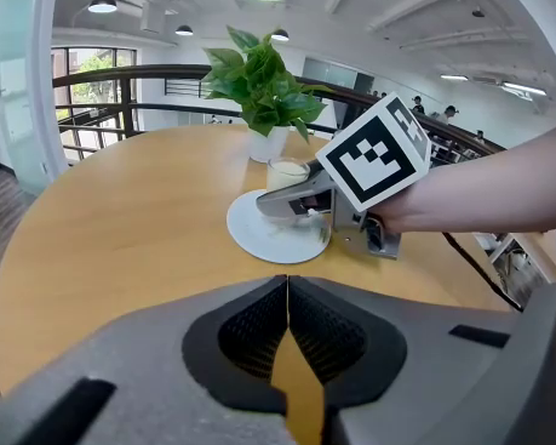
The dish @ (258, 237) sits 0.243 meters from the camera.
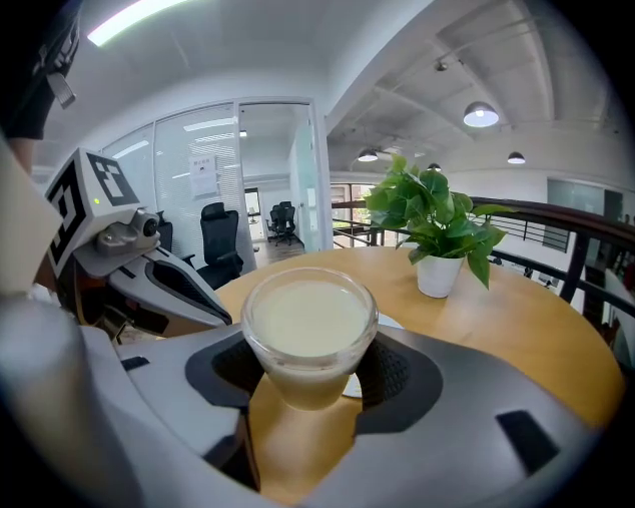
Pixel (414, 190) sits 0.220 meters from the camera.
